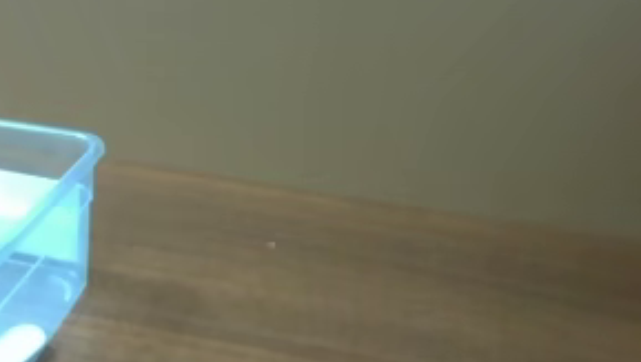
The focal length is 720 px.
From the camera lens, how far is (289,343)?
0.436 metres

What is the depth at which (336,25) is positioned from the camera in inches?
23.03

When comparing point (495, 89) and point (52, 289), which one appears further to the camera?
point (495, 89)

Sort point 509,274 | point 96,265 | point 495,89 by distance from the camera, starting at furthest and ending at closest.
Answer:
point 495,89, point 509,274, point 96,265

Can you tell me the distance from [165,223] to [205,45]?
15.4 centimetres

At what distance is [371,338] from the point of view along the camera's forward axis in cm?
45.3

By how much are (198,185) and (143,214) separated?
74mm

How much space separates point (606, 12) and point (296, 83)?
0.245 meters

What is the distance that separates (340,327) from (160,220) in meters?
0.178

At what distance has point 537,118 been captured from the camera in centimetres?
60.4

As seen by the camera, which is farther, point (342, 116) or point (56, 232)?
point (342, 116)

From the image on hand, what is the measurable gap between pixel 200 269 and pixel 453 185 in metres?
0.246

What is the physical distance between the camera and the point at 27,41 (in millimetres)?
609

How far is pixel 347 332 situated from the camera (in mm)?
454

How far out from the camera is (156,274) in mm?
485

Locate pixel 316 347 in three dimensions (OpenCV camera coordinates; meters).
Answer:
(-0.003, 0.101, 0.435)

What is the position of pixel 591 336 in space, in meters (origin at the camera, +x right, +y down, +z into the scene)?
(0.180, 0.104, 0.490)

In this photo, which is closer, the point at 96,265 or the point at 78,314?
the point at 78,314

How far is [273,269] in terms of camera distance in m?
0.514

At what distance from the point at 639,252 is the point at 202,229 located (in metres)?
0.367

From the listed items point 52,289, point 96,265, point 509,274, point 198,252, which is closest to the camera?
point 52,289

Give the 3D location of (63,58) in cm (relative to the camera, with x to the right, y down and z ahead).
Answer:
(-22.4, -10.5, 61.3)

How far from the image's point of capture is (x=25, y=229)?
1.074 ft
